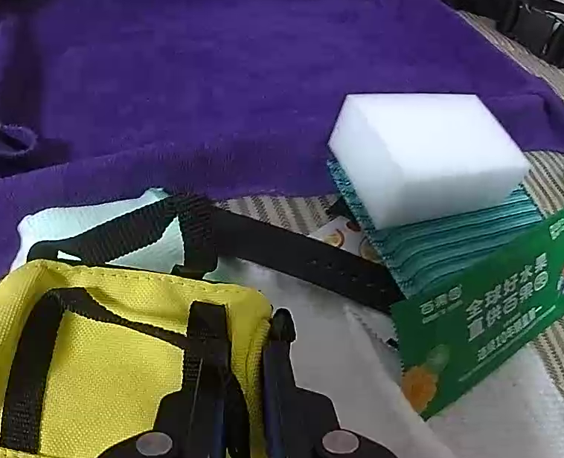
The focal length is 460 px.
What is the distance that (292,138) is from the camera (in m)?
0.20

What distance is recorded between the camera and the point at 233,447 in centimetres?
9.7

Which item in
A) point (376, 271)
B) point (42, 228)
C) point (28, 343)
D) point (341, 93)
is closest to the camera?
point (28, 343)

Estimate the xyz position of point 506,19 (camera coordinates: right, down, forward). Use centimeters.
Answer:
(22.5, -20.5, 37.8)

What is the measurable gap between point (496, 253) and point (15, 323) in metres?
0.17

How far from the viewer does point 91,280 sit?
0.387 feet

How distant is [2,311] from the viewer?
9.7cm

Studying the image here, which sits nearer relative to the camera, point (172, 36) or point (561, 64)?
point (172, 36)

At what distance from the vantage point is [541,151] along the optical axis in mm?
275

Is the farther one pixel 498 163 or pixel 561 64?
pixel 561 64

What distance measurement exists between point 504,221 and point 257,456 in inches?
6.50

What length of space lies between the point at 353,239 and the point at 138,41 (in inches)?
8.19

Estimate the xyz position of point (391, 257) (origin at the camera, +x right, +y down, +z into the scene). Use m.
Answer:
(0.045, 0.012, 0.183)

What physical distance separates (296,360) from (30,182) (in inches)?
5.16

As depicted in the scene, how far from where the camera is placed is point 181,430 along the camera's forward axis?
79 mm

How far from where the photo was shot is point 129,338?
4.51 inches

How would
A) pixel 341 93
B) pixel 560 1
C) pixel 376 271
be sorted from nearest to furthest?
1. pixel 376 271
2. pixel 341 93
3. pixel 560 1

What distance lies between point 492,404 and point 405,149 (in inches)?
4.43

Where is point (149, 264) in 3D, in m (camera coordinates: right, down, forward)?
(-0.038, 0.010, 0.127)

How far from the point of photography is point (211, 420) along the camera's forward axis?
8.2 centimetres

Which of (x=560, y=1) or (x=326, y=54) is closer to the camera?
(x=326, y=54)

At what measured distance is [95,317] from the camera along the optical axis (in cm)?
11.5

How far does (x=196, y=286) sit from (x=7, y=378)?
5.8cm
